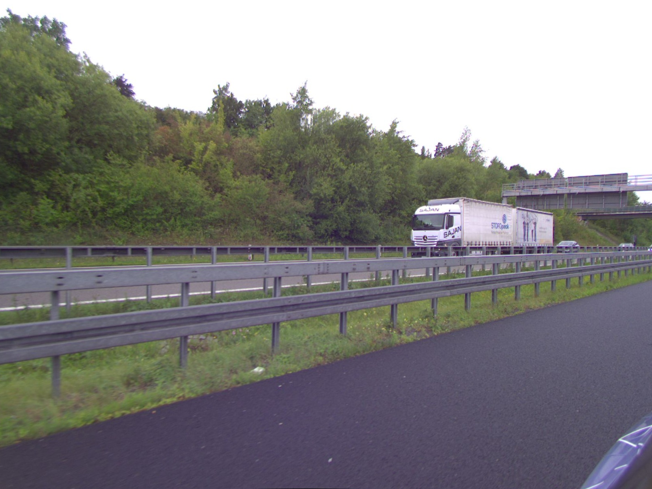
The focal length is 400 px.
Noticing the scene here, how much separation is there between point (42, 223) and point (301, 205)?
1692 cm

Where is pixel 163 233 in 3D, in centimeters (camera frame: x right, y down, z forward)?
(-1042, -70, 2537)

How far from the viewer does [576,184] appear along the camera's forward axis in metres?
46.7

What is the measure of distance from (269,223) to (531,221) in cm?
2149

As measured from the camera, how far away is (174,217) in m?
25.7

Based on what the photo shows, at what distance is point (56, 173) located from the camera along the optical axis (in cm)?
2214

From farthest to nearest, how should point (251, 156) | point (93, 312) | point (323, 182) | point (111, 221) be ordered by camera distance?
point (251, 156), point (323, 182), point (111, 221), point (93, 312)

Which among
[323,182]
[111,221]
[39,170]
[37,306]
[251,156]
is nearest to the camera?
[37,306]

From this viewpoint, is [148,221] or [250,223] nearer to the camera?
[148,221]

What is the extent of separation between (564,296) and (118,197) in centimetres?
2222

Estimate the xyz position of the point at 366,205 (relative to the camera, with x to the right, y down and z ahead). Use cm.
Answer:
(365, -344, 3706)

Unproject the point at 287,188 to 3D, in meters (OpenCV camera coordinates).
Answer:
(-3.63, -5.11, 37.85)

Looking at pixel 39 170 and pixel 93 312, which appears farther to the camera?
pixel 39 170

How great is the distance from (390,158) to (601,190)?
23771 millimetres

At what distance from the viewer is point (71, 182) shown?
21.5m

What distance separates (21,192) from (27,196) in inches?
51.0

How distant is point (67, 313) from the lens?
21.4 feet

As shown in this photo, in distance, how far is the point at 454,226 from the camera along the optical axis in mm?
25821

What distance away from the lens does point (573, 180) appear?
46659 millimetres

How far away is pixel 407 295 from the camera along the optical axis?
6948mm

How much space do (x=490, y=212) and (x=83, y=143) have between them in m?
28.7

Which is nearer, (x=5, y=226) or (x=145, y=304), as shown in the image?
(x=145, y=304)

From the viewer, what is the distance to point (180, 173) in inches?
1163
